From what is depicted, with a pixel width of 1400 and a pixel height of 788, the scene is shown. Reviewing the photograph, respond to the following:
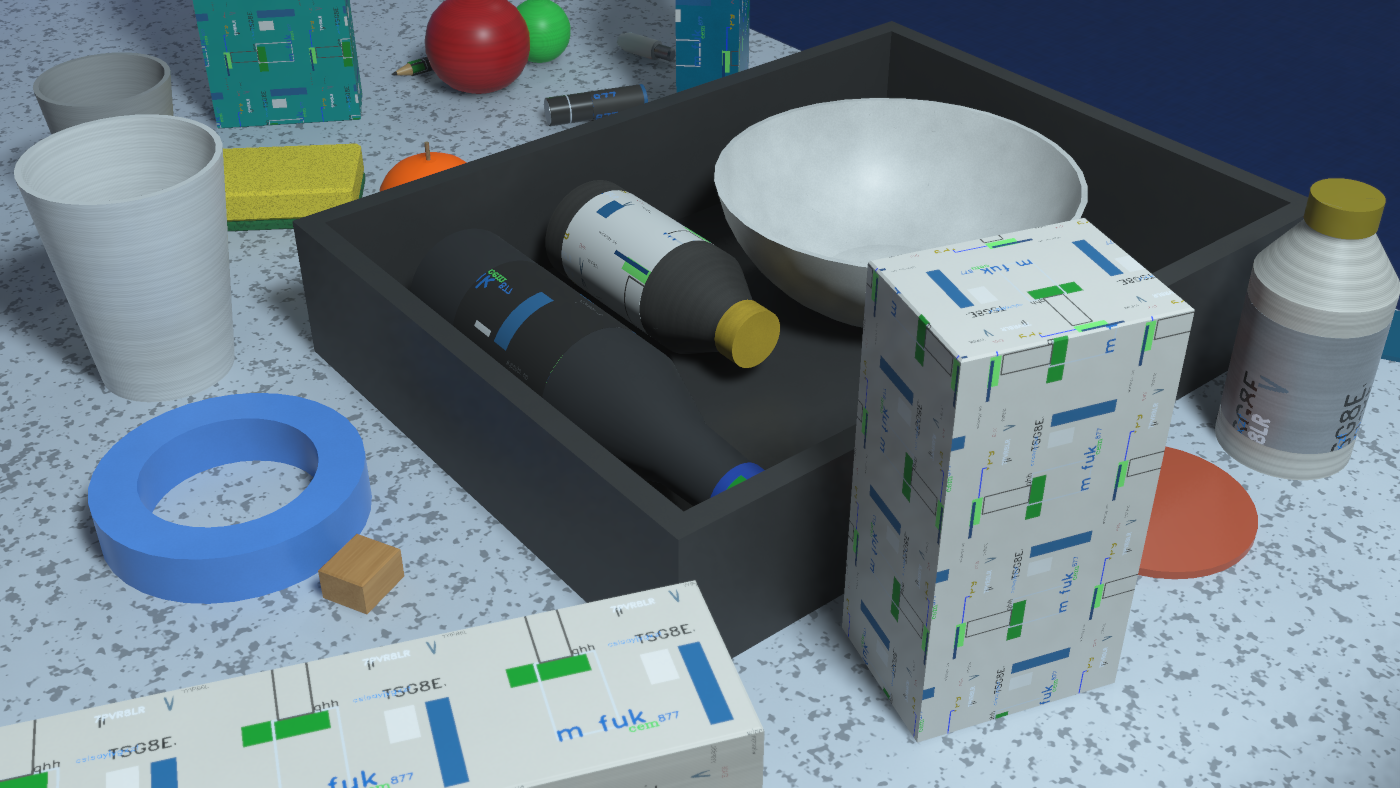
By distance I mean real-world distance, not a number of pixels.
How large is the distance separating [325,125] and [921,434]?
2.001 feet

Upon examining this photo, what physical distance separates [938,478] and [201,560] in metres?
0.303

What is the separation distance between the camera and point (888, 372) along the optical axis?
53.3cm

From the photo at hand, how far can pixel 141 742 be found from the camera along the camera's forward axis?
32.9 cm

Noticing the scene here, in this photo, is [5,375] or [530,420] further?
[5,375]

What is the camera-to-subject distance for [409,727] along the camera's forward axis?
0.333 meters

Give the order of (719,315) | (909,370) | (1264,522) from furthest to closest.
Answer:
(719,315) > (1264,522) > (909,370)

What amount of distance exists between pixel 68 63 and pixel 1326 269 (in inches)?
26.20

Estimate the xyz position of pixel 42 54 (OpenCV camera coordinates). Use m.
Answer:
(-0.462, -0.239, 1.100)

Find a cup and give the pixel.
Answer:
[139,248]

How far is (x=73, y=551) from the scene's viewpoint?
0.667 m

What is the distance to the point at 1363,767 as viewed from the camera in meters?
0.569

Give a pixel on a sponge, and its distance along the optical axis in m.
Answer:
[288, 183], 0.889 m

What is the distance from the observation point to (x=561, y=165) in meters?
0.825

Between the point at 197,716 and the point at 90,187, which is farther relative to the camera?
the point at 90,187

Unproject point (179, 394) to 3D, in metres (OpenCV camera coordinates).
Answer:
(-0.252, 0.000, 0.757)

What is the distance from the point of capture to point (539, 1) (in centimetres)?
106.4

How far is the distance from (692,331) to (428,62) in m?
0.416

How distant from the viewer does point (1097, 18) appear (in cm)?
274.3
